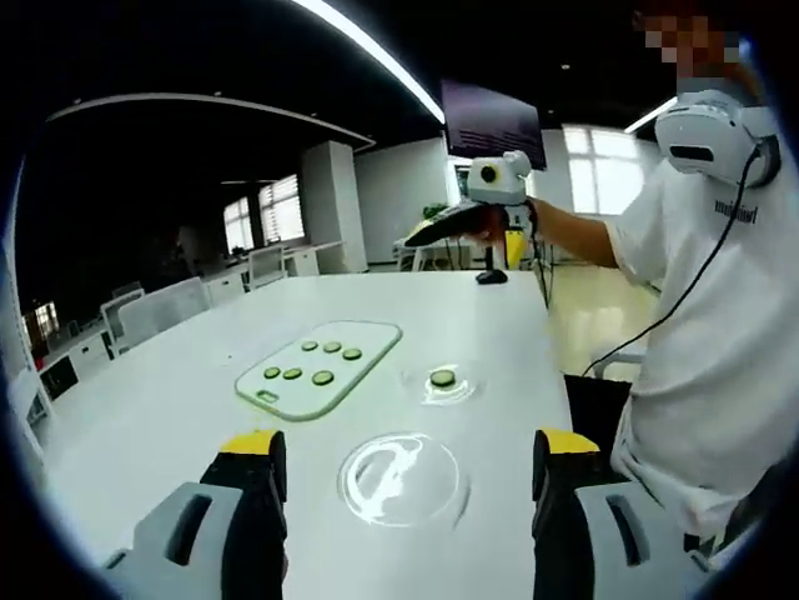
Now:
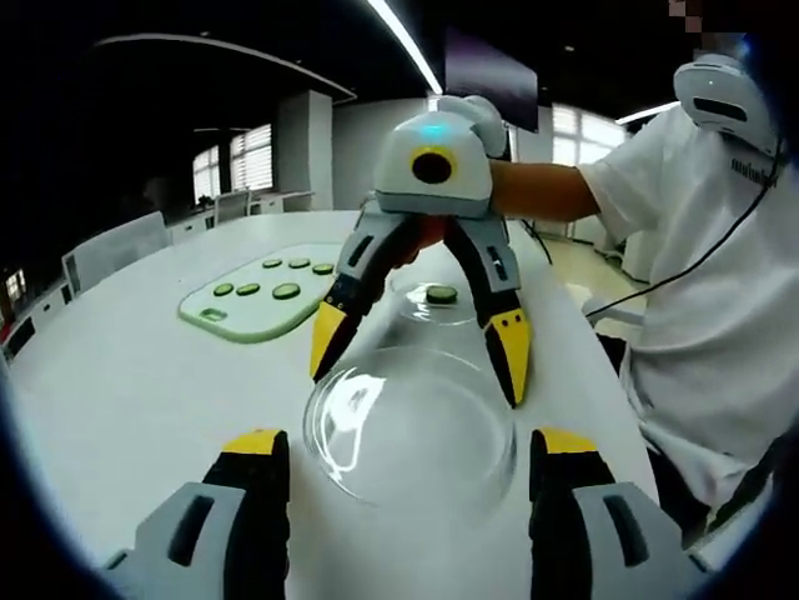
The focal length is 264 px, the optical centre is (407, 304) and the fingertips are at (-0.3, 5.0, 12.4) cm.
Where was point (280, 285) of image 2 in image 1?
[319, 371]
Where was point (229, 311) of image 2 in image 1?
[279, 394]
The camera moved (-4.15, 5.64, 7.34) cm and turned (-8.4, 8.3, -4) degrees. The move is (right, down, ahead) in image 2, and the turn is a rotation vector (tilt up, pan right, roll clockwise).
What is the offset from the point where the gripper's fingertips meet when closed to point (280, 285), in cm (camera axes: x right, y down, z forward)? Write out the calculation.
In image 1: (319, 371)
Lens distortion: too large to triangulate
Depth by eye ~ 27.8 cm
Right of the camera ~ -14.6 cm
Down from the camera ~ -2.2 cm
From the fingertips = (right, down, depth) - fingertips = (-14.6, -2.2, 27.8) - (-0.3, 5.0, 12.4) = (-14.3, -7.2, 15.4) cm
Between the fingers? no
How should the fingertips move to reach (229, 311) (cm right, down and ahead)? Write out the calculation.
In image 1: (279, 394)
Lens distortion: too large to triangulate
Depth by eye ~ 23.2 cm
Right of the camera ~ -18.8 cm
Down from the camera ~ 0.8 cm
From the fingertips = (right, down, depth) - fingertips = (-18.8, 0.8, 23.2) - (-0.3, 5.0, 12.4) = (-18.5, -4.2, 10.8) cm
Between the fingers? no
